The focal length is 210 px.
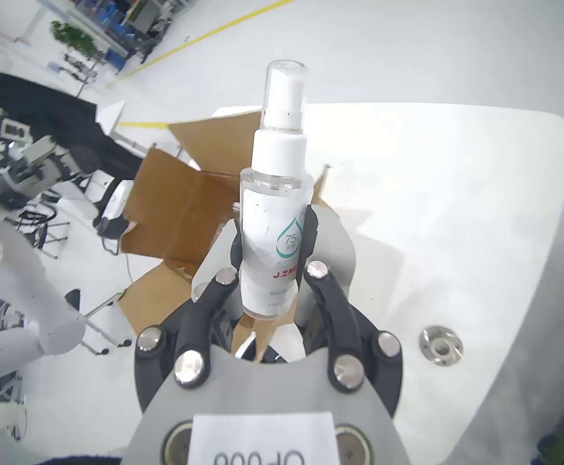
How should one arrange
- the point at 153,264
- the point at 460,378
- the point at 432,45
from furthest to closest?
the point at 153,264 → the point at 432,45 → the point at 460,378

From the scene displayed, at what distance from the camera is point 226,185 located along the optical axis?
54.6 centimetres

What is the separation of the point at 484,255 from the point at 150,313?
567 mm

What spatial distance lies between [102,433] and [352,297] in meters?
2.505

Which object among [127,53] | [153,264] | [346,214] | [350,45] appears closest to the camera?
[346,214]

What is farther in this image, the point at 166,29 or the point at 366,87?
the point at 166,29

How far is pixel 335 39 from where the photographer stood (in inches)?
56.11

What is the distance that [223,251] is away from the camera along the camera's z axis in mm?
102

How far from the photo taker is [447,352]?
0.957 feet

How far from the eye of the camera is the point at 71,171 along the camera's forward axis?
1.266 ft

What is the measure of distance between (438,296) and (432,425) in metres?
0.188

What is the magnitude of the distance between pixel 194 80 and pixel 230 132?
2886 mm

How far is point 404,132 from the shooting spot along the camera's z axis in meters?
0.409

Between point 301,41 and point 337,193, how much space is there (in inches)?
72.23

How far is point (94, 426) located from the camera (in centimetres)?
165.2

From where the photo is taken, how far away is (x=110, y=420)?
1.565 meters

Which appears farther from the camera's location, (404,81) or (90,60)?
(90,60)

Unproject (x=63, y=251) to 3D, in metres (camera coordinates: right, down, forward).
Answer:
(-3.600, 0.424, 3.493)

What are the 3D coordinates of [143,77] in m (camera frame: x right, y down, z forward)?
(-2.450, -2.844, 3.848)

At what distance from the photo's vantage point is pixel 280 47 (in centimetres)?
174.8

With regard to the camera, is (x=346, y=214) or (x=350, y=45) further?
(x=350, y=45)

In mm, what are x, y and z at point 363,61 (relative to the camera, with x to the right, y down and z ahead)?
(565, -1030, 1247)
